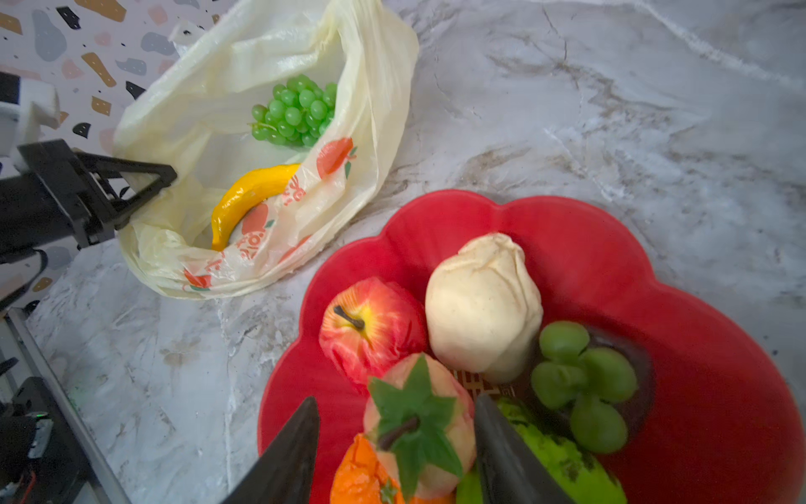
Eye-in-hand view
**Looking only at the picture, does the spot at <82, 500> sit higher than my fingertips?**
No

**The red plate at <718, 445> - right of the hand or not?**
Yes

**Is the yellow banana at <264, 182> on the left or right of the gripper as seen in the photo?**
Left

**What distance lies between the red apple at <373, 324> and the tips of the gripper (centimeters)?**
Approximately 6.9cm

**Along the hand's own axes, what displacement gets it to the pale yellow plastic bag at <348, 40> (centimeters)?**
Left: 4.2cm, up: 12.7cm, forward: 21.2cm

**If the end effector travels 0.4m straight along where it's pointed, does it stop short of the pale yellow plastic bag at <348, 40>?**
No

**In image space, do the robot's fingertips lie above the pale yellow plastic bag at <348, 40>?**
No

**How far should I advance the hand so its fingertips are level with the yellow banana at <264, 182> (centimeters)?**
Approximately 26.6cm

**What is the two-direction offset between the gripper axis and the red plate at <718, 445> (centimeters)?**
Right: 14.0cm, down: 3.9cm

